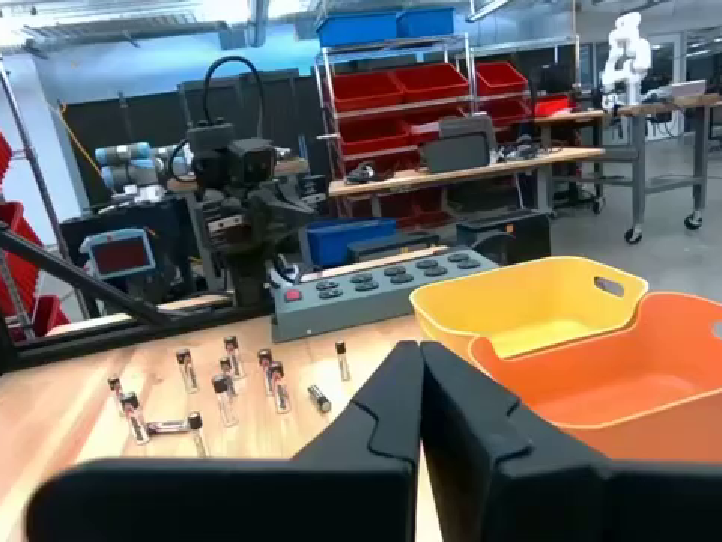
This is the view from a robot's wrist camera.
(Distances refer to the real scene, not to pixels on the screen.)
Question: So how far is pixel (519, 283) from pixel (665, 259)? Tell me briefly.
Answer: The distance from pixel (519, 283) to pixel (665, 259) is 113.4 inches.

Question: please estimate depth for pixel (665, 259)
Tell me briefly.
Answer: The distance from the camera to pixel (665, 259) is 113.7 inches.

Question: How far does the camera sit from pixel (91, 363)? Tell me briefly.
Answer: The distance from the camera to pixel (91, 363) is 26.3 inches.

Question: Give me the depth of pixel (542, 66). Tell me briefly.
Answer: Pixel (542, 66) lies at roughly 155.2 inches from the camera.

Question: Depth to pixel (682, 372), please. Answer in a sentence.
Answer: From where the picture was taken, pixel (682, 372) is about 15.5 inches away.

